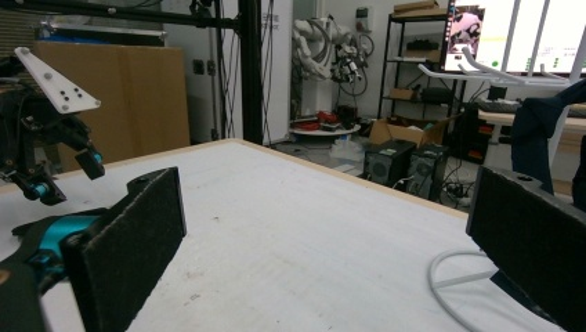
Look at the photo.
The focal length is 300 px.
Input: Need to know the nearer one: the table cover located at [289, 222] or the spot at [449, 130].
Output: The table cover located at [289, 222].
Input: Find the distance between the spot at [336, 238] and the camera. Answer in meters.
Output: 0.378m.
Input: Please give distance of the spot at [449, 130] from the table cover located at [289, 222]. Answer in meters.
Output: 2.678m.
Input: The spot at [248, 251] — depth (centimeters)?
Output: 34.9cm.
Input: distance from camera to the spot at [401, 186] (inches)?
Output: 71.0in.
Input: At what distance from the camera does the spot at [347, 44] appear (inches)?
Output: 128.3in.
